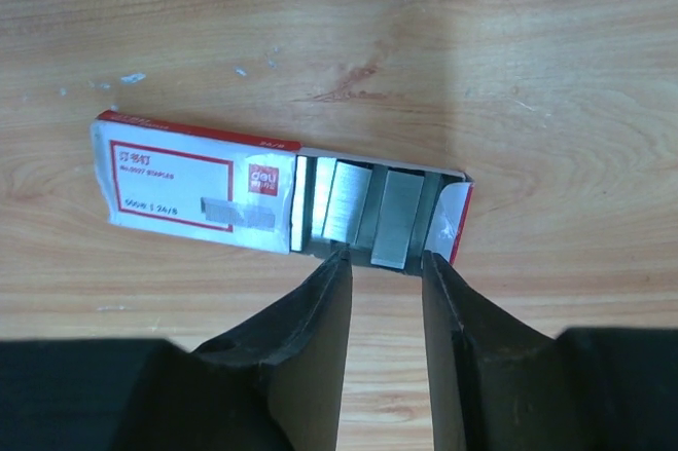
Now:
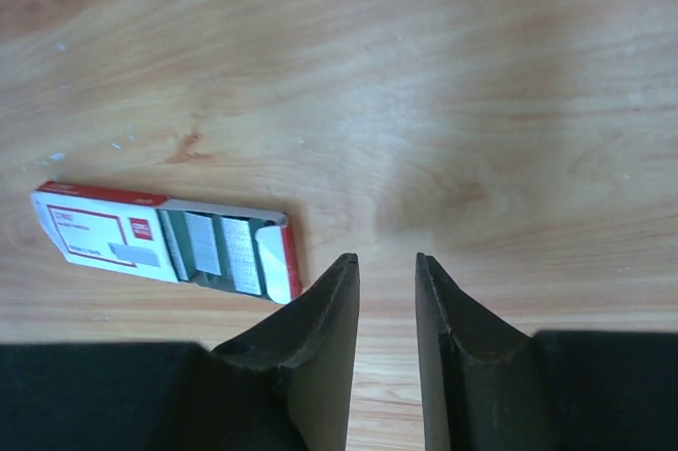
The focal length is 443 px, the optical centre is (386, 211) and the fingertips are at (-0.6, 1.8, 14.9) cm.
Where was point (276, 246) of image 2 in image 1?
[456, 207]
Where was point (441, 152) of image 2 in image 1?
[666, 115]
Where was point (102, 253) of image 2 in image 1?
[181, 211]
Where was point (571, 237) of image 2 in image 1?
out of view
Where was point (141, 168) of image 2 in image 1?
[269, 105]
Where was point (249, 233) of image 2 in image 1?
[421, 191]
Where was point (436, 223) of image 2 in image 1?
[632, 191]
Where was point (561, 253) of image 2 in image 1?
out of view
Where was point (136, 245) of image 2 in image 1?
[246, 201]
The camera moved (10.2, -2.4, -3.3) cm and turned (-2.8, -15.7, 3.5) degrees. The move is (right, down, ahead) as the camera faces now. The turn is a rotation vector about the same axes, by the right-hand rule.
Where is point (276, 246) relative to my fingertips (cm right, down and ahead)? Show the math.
Match in image 1: (456, 207)
Lens distortion: small
Corrected for the turn = (456, 207) rotated by (2.8, 15.7, -3.5) degrees = (589, 175)
Shift in x = 589 - 276 = 313 px
Pixels from centre = 589 - 386 = 203 px
Depth = (focal length * move right - pixels from centre * move ahead) / shift = (443 * 10.2 - 203 * (-3.3)) / 313 = (4518.6 - (-669.9)) / 313 = 5188.5 / 313 = 16.6 cm
Right of the camera = (x - centre x) * depth / focal length = (276 - 386) * 16.6 / 443 = -4.1 cm
Down from the camera = (y - centre y) * depth / focal length = (246 - 211) * 16.6 / 443 = 1.3 cm
Offset = (right, down, depth) - fingertips = (-4.1, 1.3, 16.6) - (-0.6, 1.8, 14.9) = (-3.5, -0.5, 1.7) cm
Would the fingertips close on that exact spot? maybe
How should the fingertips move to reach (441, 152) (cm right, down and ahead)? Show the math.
Match in image 1: (666, 115)
Lens distortion: small
Corrected for the turn = (666, 115) rotated by (2.8, 15.7, -3.5) degrees = (875, 37)
Shift in x = 875 - 441 = 434 px
Pixels from centre = 875 - 386 = 489 px
Depth = (focal length * move right - pixels from centre * move ahead) / shift = (443 * 10.2 - 489 * (-3.3)) / 434 = (4518.6 - (-1613.7)) / 434 = 6132.3 / 434 = 14.1 cm
Right of the camera = (x - centre x) * depth / focal length = (441 - 386) * 14.1 / 443 = 1.8 cm
Down from the camera = (y - centre y) * depth / focal length = (152 - 211) * 14.1 / 443 = -1.9 cm
Offset = (right, down, depth) - fingertips = (1.8, -1.9, 14.1) - (-0.6, 1.8, 14.9) = (2.4, -3.7, -0.8) cm
Would the fingertips close on that exact spot? no
